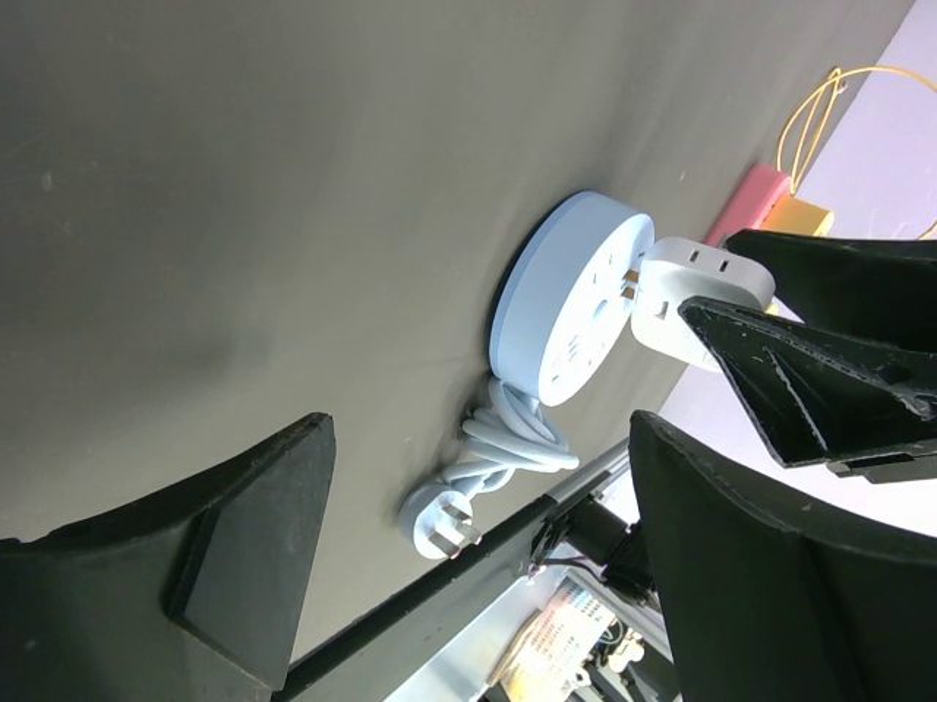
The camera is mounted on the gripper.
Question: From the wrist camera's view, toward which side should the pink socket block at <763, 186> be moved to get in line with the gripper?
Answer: Left

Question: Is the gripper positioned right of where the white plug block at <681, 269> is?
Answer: No

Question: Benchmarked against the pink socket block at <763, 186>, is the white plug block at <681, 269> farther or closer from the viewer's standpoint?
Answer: Closer

